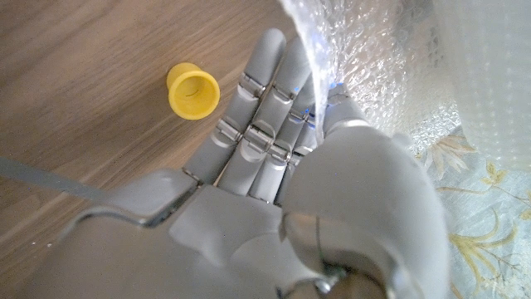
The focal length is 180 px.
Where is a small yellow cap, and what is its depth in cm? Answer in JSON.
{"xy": [192, 85], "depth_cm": 22.7}
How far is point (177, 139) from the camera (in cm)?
27.1
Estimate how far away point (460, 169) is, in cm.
41.7
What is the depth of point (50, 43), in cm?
14.7
